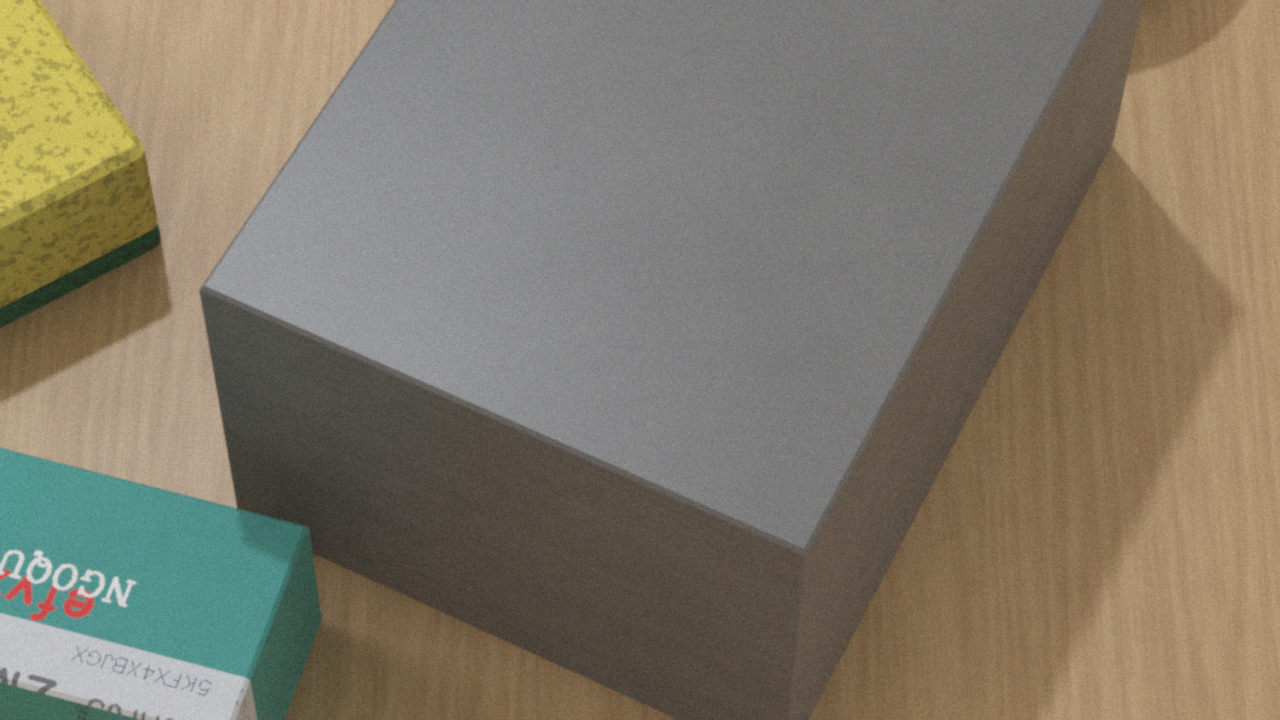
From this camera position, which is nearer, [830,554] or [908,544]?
[830,554]

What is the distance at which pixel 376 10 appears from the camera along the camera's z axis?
79.8 centimetres

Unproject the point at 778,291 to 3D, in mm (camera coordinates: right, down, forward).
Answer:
(26, -13, 654)

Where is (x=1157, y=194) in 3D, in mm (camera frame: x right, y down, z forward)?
(113, -36, 773)

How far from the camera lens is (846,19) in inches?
27.05

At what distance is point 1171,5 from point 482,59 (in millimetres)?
194

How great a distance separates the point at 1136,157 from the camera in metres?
0.779

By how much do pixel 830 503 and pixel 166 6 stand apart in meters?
0.242

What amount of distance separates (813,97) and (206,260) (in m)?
0.155

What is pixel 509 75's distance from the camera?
0.679 m

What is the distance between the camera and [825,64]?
68.1cm

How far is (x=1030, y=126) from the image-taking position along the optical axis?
2.212 feet

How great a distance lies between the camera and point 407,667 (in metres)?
0.710

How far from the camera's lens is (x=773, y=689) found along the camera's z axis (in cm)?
67.3

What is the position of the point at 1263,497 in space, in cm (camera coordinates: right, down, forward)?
(12.9, 2.8, 73.3)

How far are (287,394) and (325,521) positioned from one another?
0.149 feet

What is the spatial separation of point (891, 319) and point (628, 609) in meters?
0.077

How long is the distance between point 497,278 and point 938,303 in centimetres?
8.1

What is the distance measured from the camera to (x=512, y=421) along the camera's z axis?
638 millimetres

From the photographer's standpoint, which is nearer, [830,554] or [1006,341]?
[830,554]
